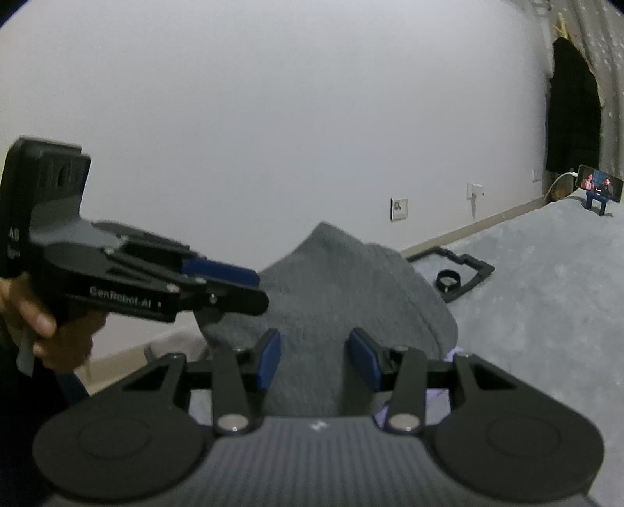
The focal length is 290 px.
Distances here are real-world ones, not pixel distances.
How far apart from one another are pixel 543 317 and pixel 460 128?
3.899 feet

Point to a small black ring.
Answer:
(449,281)

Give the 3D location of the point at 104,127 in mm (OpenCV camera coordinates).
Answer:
(-604, -394, 570)

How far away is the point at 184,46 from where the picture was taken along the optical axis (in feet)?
1.89

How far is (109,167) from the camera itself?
0.62 meters

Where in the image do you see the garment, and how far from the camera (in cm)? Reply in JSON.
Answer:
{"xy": [351, 296], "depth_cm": 17.5}

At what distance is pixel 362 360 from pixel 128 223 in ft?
2.76

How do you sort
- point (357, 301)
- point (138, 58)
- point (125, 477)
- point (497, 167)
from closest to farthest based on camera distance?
point (125, 477) → point (357, 301) → point (138, 58) → point (497, 167)

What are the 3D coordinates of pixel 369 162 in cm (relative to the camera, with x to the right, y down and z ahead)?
(18.3, -37.8, 97.7)

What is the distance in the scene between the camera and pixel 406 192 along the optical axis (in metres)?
1.09

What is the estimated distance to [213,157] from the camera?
0.75 meters

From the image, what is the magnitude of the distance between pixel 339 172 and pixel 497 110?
42.89 inches

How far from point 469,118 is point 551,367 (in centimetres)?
133.5

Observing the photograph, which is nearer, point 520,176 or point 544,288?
point 544,288

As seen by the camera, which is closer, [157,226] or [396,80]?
[157,226]

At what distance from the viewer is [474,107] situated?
1.10 meters

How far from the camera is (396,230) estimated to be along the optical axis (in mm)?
1140

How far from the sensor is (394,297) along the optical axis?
0.17 metres

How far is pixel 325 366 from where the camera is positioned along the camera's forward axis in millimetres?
143
